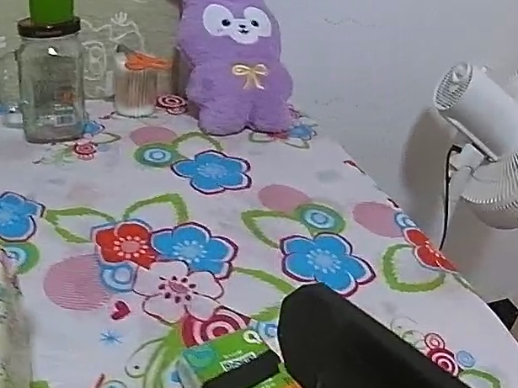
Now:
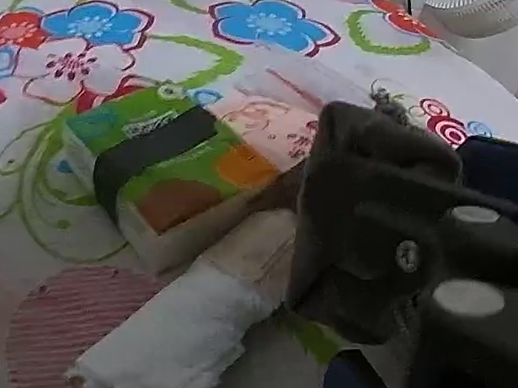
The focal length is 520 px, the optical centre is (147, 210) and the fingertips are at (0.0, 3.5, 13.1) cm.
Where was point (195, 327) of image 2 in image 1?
out of view
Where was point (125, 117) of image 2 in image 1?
[221, 354]
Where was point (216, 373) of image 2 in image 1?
out of view
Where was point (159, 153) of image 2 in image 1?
[243, 384]
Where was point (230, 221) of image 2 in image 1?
out of view
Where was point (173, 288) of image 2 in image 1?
out of view
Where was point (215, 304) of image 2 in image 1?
out of view
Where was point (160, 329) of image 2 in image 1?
out of view
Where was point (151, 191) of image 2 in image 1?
out of view
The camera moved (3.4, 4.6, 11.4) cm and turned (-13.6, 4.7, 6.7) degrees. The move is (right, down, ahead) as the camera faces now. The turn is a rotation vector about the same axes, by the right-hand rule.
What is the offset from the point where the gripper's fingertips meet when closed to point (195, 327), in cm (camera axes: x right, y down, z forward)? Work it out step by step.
In image 1: out of view, so can't triangulate
Depth ≈ 14.4 cm
Right of the camera = (x − centre x) × depth ÷ focal length = (195 − 147) × 14.4 ÷ 520 = 1.3 cm
Down from the camera = (y − centre y) × depth ÷ focal length = (327 − 210) × 14.4 ÷ 520 = 3.2 cm
From the fingertips = (right, down, depth) − fingertips = (1.3, 3.2, 14.4) − (0.0, 3.5, 13.1) = (1.3, -0.3, 1.3) cm
Would closing now pinch that exact spot? maybe
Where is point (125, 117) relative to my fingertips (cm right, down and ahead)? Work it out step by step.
In image 1: (221, 354)
Lens distortion: too large to triangulate
Depth ≈ 20.4 cm
Right of the camera = (x − centre x) × depth ÷ focal length = (125 − 147) × 20.4 ÷ 520 = -0.9 cm
Down from the camera = (y − centre y) × depth ÷ focal length = (117 − 210) × 20.4 ÷ 520 = -3.6 cm
From the fingertips = (right, down, depth) − fingertips = (-0.9, -3.6, 20.4) − (0.0, 3.5, 13.1) = (-0.9, -7.1, 7.3) cm
Would closing now pinch that exact spot? no
